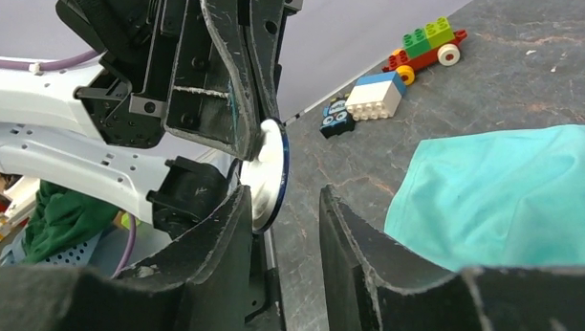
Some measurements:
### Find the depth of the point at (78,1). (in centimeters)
25.7 centimeters.

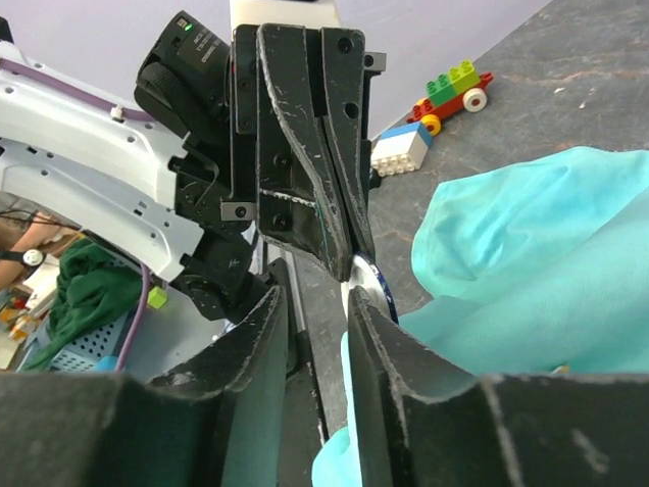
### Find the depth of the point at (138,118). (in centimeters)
33.8 centimeters.

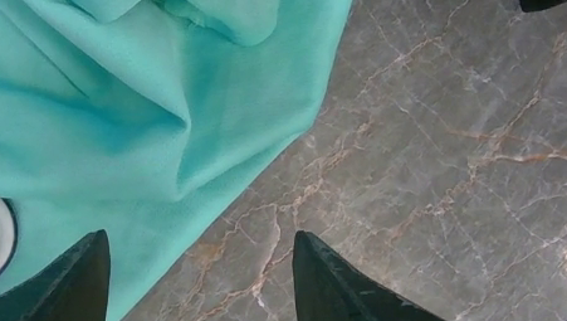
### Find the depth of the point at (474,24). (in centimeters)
25.7 centimeters.

